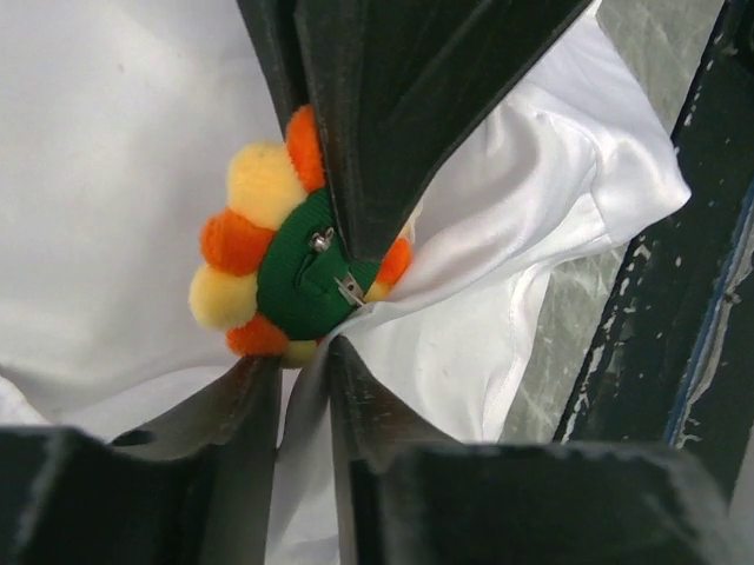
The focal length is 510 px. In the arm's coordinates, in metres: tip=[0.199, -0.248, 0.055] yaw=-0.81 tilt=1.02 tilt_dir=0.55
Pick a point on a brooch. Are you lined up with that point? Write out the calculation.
Brooch: at (289, 265)
Spot straight below the gripper: (306, 345)
Gap right in the picture ≈ -0.013 m
Gap up in the picture ≈ 0.019 m
Picture right, in the arm's axes = (cos(yaw), sin(yaw)) = (cos(-0.81), sin(-0.81)) = (0.689, -0.724)
Picture up, in the arm's axes = (-sin(yaw), cos(yaw)) = (0.724, 0.689)
Move = gap right * picture right + gap up * picture up = -0.013 * (0.689, -0.724) + 0.019 * (0.724, 0.689) = (0.005, 0.023) m
Target = tip + move = (0.199, -0.248) + (0.005, 0.023) = (0.204, -0.225) m
Distance to move = sqrt(0.005^2 + 0.023^2) = 0.024 m
Lined up (within 0.02 m)? 0.024 >= 0.02, so no
